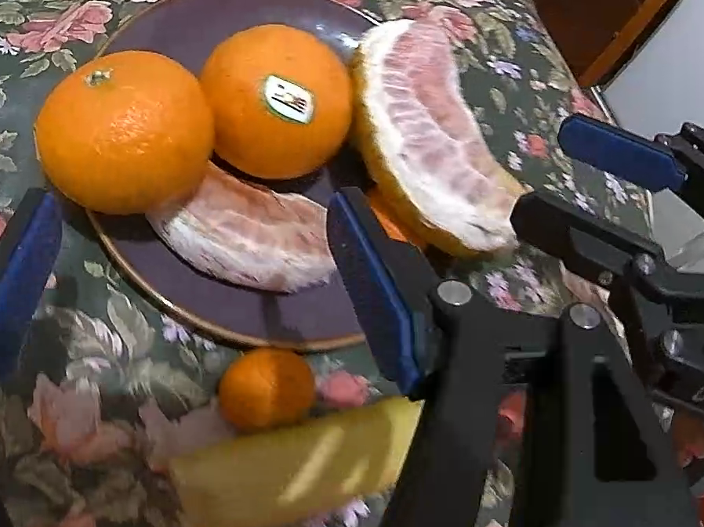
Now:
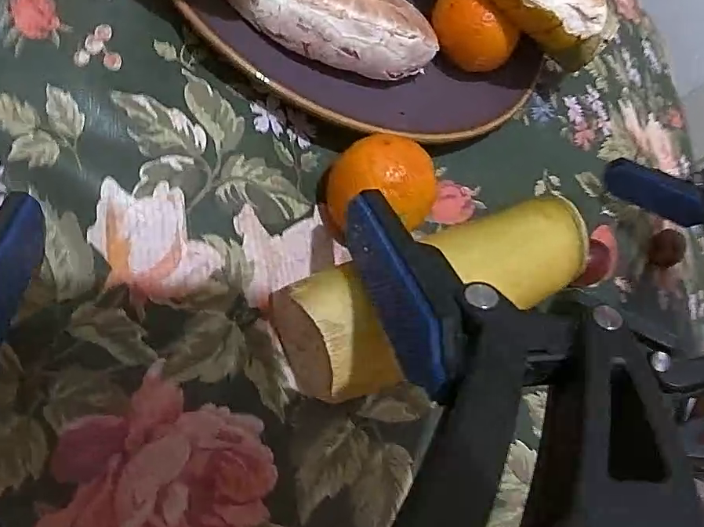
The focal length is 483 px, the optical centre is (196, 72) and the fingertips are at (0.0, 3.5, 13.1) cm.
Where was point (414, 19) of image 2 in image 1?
[316, 238]
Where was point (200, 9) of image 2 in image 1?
[119, 237]
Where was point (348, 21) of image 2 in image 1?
[246, 253]
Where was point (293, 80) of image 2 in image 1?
[194, 302]
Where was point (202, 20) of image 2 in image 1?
[119, 250]
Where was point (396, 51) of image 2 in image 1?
[292, 274]
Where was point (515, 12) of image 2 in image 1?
[417, 229]
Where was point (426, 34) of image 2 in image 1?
[324, 255]
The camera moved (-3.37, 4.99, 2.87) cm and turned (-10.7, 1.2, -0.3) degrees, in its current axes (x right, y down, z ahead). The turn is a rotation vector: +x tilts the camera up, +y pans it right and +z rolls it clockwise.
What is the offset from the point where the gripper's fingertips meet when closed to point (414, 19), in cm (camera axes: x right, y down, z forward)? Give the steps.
Same point in image 1: (316, 238)
Lens distortion: too large to triangulate
Depth by eye ≈ 15.7 cm
Right of the camera ≈ 7.7 cm
Down from the camera ≈ -1.9 cm
From the fingertips = (right, down, depth) − fingertips = (7.7, -1.9, 15.7) − (0.0, 3.5, 13.1) = (7.7, -5.4, 2.6) cm
Would the fingertips close on that exact spot? no
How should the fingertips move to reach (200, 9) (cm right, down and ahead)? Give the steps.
Same point in image 1: (119, 237)
Lens distortion: too large to triangulate
Depth by eye ≈ 15.1 cm
Right of the camera = (x − centre x) × depth ÷ focal length = (200 − 196) × 15.1 ÷ 483 = 0.1 cm
Down from the camera = (y − centre y) × depth ÷ focal length = (9 − 72) × 15.1 ÷ 483 = -2.0 cm
From the fingertips = (right, down, depth) − fingertips = (0.1, -2.0, 15.1) − (0.0, 3.5, 13.1) = (0.1, -5.5, 2.0) cm
Would the fingertips close on that exact spot? no
